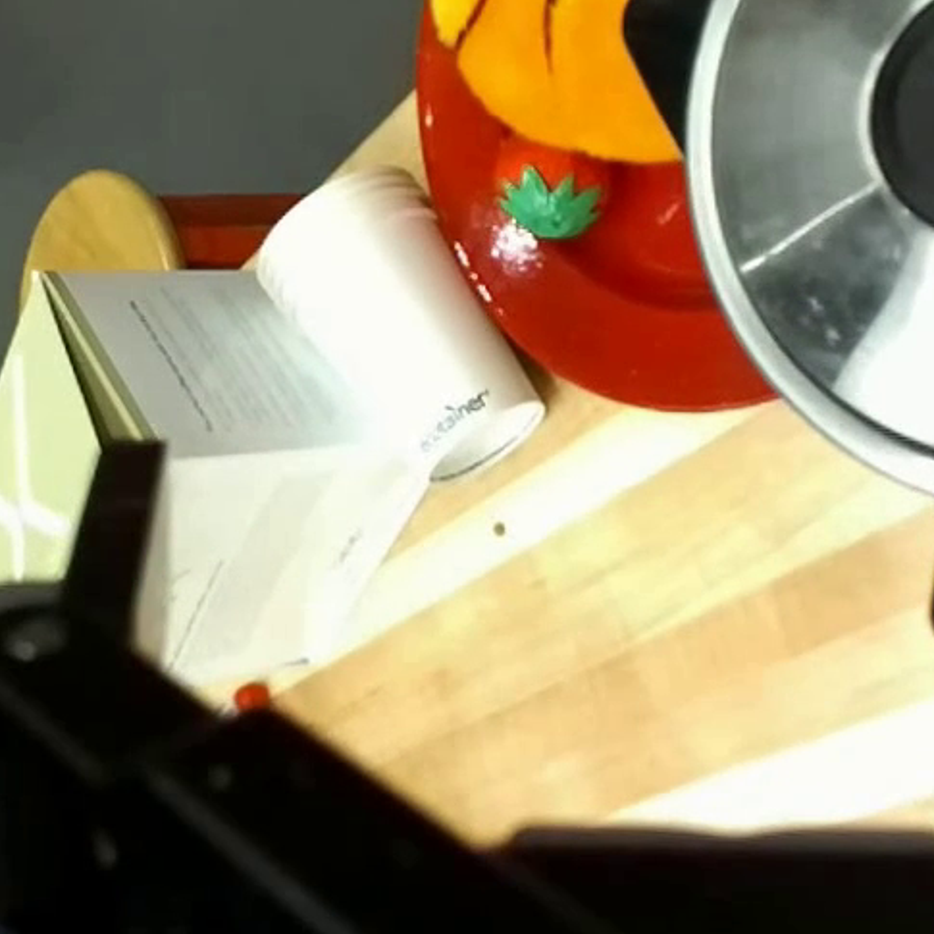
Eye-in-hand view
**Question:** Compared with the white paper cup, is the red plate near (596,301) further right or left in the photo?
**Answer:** right

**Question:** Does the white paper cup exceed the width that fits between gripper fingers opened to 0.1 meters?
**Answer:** no

